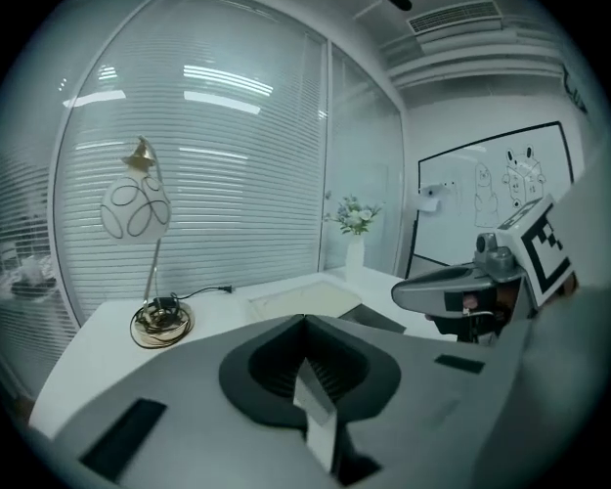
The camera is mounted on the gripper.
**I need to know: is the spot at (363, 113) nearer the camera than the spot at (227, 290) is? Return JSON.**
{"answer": false}

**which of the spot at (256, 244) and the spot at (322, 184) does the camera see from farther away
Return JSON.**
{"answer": "spot at (322, 184)"}

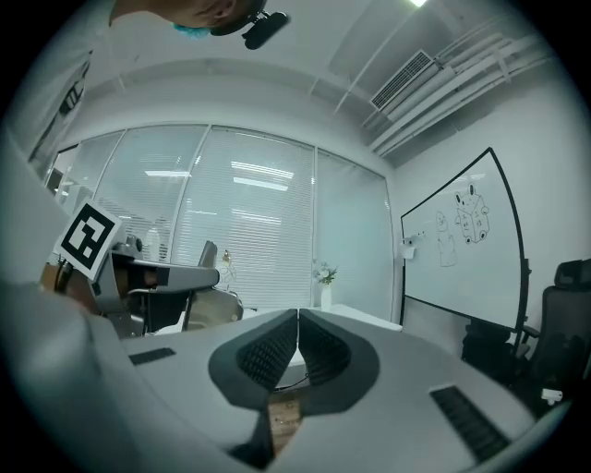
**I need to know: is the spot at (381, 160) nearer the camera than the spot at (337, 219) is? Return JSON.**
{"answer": false}

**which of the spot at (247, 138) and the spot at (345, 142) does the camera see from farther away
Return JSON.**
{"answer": "spot at (345, 142)"}

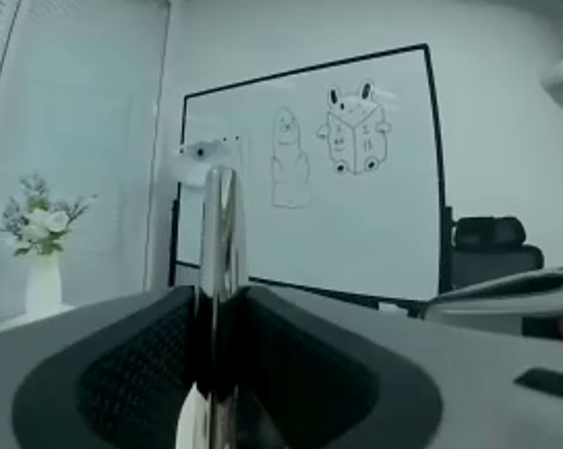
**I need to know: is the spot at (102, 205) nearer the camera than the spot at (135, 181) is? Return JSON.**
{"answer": true}

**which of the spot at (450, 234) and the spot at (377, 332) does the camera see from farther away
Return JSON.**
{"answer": "spot at (450, 234)"}

